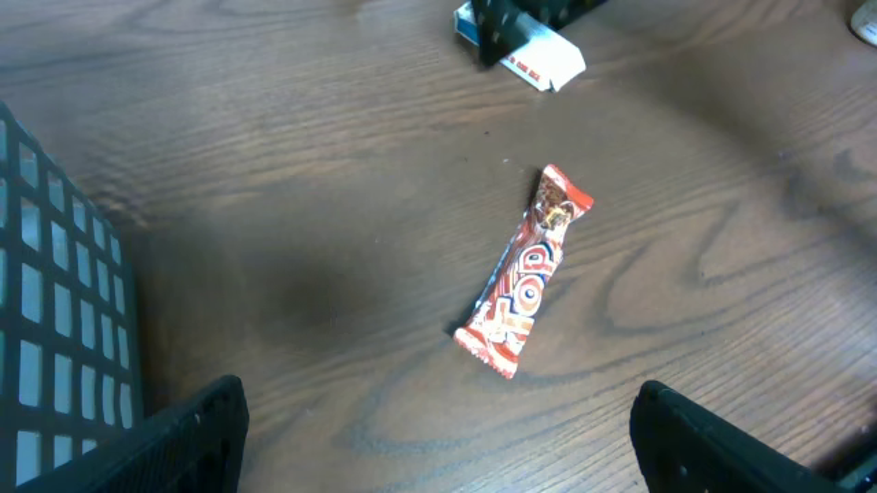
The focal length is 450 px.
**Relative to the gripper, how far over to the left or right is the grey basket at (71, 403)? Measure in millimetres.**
left: 166 mm

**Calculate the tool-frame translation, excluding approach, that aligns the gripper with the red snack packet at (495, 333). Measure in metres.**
right: 0.041 m, then down: 0.137 m

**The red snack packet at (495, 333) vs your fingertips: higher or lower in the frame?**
higher

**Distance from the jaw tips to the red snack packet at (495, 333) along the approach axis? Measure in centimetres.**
20.6 cm

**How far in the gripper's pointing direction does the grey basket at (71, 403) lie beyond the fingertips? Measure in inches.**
3.0 in

